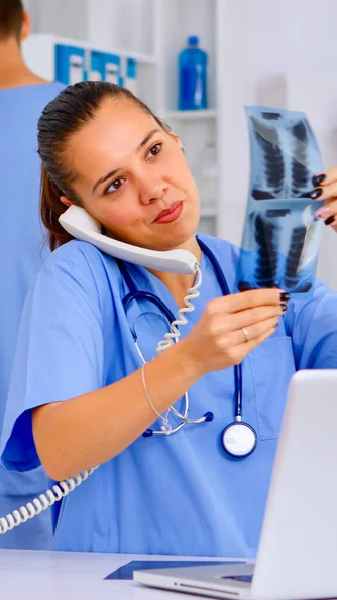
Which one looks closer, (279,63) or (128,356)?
(128,356)

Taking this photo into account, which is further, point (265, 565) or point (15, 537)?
point (15, 537)

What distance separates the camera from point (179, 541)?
1.55 metres

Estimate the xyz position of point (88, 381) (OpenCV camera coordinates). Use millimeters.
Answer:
(-126, 129, 1514)

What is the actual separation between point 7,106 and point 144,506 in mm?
1216

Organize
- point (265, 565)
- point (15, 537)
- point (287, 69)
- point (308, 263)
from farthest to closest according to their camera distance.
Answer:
point (287, 69) → point (15, 537) → point (308, 263) → point (265, 565)

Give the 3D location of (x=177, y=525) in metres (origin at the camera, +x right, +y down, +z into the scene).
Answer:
(0.01, 0.37, 1.56)

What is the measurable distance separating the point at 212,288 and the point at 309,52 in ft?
8.93

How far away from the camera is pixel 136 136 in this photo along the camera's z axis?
1.67 metres

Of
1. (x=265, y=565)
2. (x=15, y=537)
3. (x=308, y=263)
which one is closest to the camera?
(x=265, y=565)

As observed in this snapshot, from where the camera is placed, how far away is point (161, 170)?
1676 millimetres

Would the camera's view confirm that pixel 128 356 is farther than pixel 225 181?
No

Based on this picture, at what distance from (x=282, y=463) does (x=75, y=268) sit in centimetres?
73

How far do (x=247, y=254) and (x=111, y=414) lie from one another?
1.11 feet

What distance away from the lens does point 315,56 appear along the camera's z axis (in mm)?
4216

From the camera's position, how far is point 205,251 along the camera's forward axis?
1.84 metres

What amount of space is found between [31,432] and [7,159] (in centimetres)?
99

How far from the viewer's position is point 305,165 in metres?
1.51

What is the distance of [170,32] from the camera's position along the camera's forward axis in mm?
4641

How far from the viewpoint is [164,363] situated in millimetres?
1375

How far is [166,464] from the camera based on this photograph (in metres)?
1.57

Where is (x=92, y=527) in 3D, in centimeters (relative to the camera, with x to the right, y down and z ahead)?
(-12, 37, 157)

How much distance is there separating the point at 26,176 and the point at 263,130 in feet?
3.19
